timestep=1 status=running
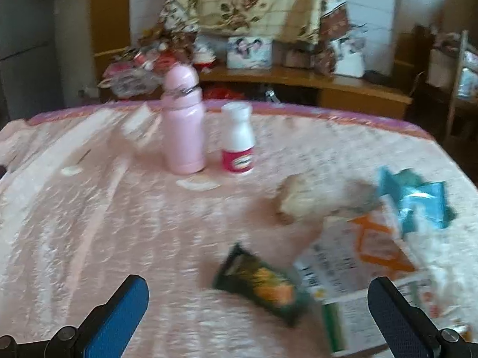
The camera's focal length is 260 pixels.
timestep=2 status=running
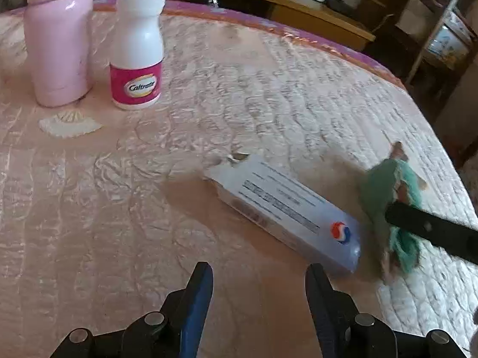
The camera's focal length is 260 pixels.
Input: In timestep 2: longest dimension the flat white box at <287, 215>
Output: around 12.4 cm
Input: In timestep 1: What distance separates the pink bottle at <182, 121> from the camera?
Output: around 35.1 cm
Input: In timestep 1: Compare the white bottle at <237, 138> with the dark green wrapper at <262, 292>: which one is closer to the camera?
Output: the dark green wrapper
